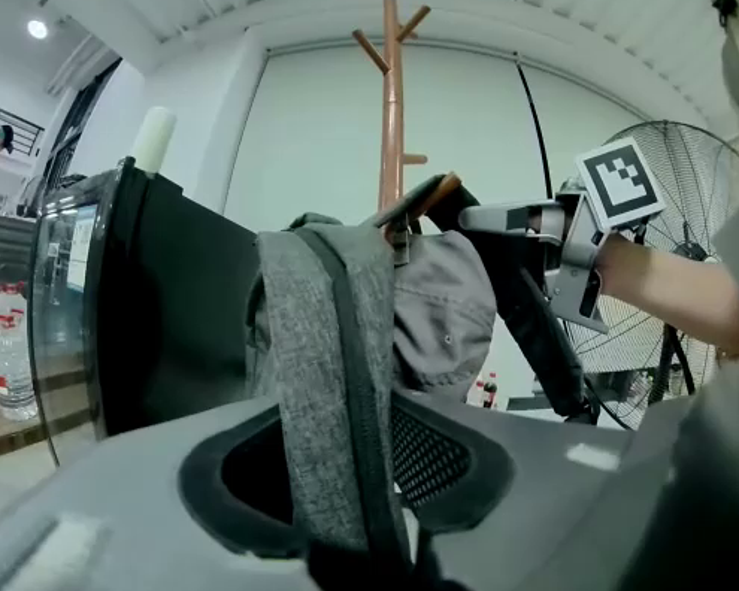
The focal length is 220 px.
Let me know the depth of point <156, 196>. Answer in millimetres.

approximately 195 mm

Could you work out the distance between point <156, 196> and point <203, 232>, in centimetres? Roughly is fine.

approximately 11 cm

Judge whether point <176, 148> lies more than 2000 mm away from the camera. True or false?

false

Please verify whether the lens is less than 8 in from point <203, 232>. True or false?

false

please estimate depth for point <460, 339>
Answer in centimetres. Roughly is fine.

approximately 18 cm

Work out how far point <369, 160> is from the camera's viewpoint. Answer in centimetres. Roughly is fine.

approximately 99 cm

